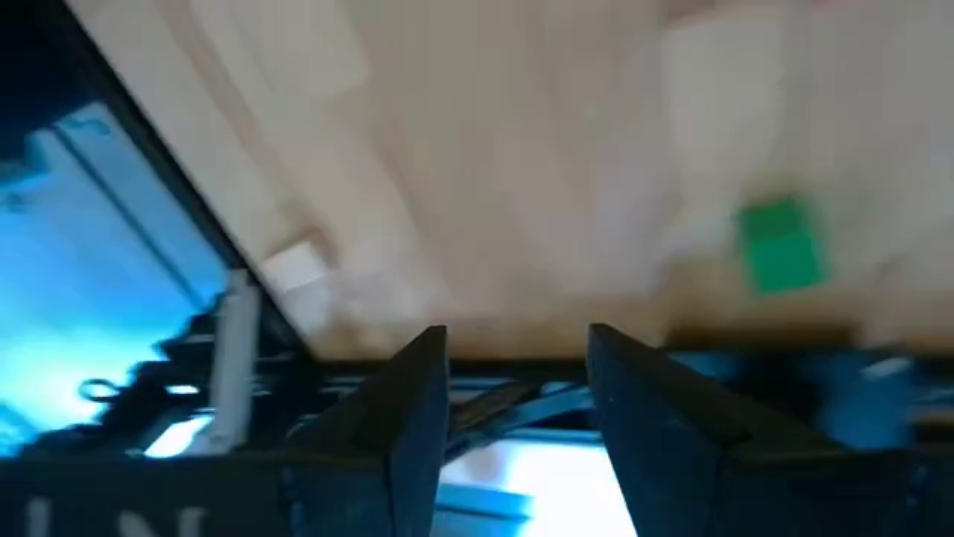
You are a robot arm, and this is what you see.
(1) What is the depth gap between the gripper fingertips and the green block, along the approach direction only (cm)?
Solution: 11.5 cm
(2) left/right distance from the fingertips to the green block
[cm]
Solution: 12.9 cm to the right
